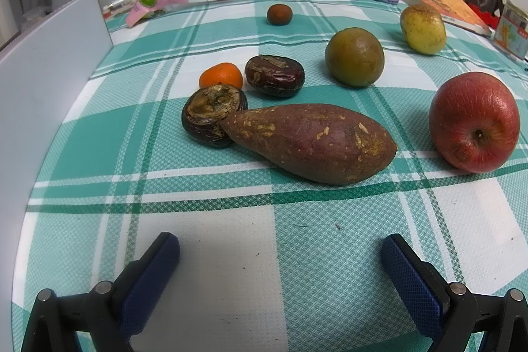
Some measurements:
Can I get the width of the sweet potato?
About 3.6 cm.
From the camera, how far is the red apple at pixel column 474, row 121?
About 10.4 cm.
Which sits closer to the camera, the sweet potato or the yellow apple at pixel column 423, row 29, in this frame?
The sweet potato.
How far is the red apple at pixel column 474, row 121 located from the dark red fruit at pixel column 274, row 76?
About 13.2 cm.
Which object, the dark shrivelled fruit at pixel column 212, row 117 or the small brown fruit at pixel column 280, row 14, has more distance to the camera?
The small brown fruit.
